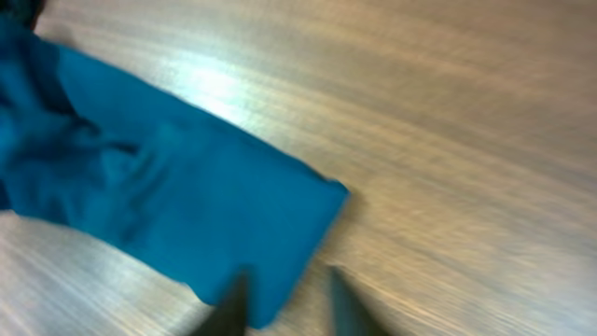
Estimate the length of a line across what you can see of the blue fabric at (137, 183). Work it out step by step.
Actual span ≈ 16.7 cm
Endpoints: (109, 243), (177, 99)
Apparent span = √((177 - 109)² + (243 - 99)²) = 159 px
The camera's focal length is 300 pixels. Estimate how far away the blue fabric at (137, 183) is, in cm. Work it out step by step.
Depth = focal length × actual span / apparent span = 300 × 16.7 / 159 = 31.5 cm
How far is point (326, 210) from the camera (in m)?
0.27
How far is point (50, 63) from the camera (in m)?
0.35
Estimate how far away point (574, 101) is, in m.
0.24
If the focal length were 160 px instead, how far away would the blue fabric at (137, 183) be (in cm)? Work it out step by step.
Depth = focal length × actual span / apparent span = 160 × 16.7 / 159 = 16.8 cm
